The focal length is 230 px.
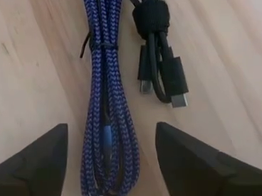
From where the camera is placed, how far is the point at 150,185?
0.411ft

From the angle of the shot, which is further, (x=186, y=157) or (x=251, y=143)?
(x=251, y=143)

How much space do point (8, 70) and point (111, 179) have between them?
8.3 centimetres

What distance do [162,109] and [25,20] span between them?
95mm

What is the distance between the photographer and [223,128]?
0.436ft

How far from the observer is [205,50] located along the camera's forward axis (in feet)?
0.448

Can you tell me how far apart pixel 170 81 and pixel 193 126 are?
0.029 metres

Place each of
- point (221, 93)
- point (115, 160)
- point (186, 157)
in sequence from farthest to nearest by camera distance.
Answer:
point (221, 93) > point (115, 160) > point (186, 157)

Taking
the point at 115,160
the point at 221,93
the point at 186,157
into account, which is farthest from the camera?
the point at 221,93

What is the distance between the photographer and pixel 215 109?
0.134 m

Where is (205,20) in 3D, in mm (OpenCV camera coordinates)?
(41, -44, 139)

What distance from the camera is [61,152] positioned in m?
0.084

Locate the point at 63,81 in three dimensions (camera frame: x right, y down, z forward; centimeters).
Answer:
(-3.8, -0.9, 12.6)

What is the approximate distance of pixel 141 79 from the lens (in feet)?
0.414

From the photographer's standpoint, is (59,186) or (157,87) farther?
(157,87)

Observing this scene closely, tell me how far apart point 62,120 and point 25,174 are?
0.227ft

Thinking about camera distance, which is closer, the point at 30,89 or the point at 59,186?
the point at 59,186

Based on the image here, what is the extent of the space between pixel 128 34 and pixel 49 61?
0.048 meters

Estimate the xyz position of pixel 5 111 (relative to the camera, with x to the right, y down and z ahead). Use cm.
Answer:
(-7.1, 0.8, 12.1)

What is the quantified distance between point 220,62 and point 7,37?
0.123m

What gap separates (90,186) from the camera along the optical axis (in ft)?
0.363

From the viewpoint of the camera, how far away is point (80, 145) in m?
0.124

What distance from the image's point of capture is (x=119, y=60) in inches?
5.15
